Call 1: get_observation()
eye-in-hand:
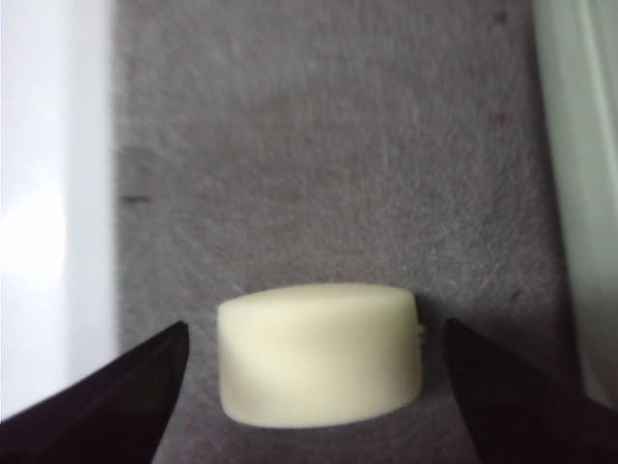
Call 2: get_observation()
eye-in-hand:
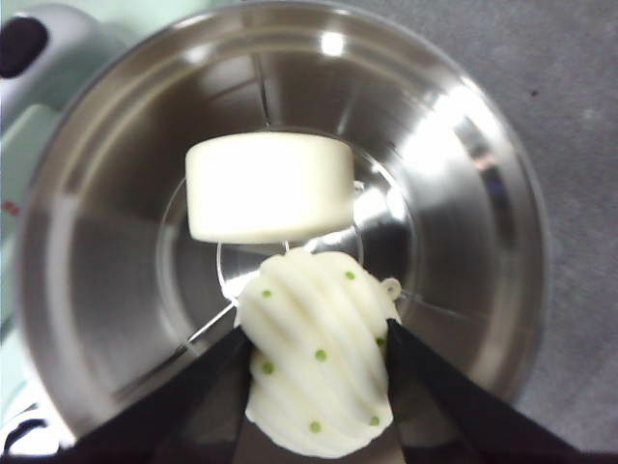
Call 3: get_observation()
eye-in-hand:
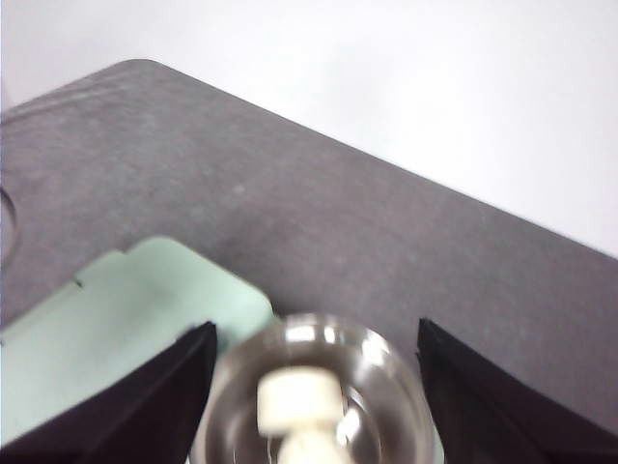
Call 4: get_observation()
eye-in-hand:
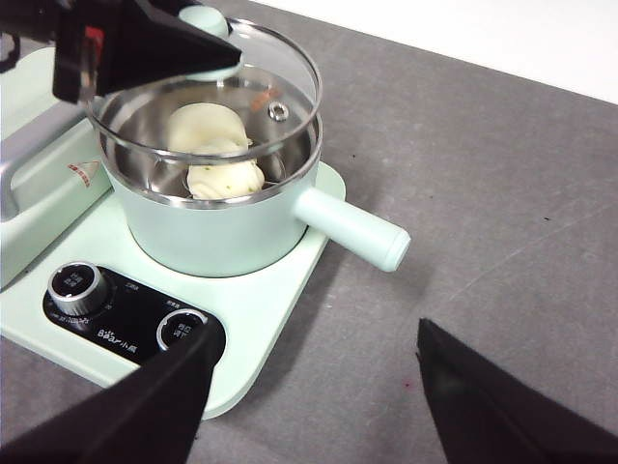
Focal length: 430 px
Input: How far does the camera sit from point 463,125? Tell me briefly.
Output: It's roughly 580 mm from the lens.
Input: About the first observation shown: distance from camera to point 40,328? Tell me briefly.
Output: Approximately 153 mm.
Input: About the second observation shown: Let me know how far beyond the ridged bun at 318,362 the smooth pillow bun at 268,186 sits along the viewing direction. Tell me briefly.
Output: Estimated 28 mm.
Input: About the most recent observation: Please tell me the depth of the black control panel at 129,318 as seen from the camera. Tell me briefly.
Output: The camera is 302 mm from the black control panel at 129,318.
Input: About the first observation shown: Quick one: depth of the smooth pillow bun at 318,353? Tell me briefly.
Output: About 114 mm.
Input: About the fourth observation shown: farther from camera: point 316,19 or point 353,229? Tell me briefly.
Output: Point 316,19 is deeper.
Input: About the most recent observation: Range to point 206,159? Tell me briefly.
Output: Roughly 269 mm.
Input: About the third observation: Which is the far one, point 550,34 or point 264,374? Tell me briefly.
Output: Point 550,34, by depth.
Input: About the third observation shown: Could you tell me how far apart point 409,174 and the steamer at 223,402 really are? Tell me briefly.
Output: My estimate is 500 mm.
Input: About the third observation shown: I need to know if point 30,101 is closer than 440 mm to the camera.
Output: no
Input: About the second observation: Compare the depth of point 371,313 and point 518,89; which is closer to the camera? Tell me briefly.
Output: Closer: point 371,313
